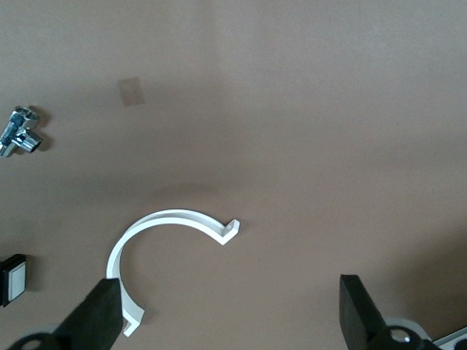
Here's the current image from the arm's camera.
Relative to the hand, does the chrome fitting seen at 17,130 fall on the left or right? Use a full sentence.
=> To grasp the chrome fitting seen at 17,130, the jaws have to slide left.
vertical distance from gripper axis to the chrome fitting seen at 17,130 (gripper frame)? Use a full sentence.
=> In the wrist view, the vertical jog that puts the tool tip in line with the chrome fitting seen at 17,130 is 5.6 centimeters up.
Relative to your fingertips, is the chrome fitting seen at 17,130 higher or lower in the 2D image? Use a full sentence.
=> The chrome fitting seen at 17,130 is higher in the 2D image.
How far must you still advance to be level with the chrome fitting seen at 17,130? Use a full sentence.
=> Only counting the approach direction, the chrome fitting seen at 17,130 is forward of the fingertip plane by 23.4 centimeters.
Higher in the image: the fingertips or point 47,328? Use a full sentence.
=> In the image, the fingertips appear higher than point 47,328.
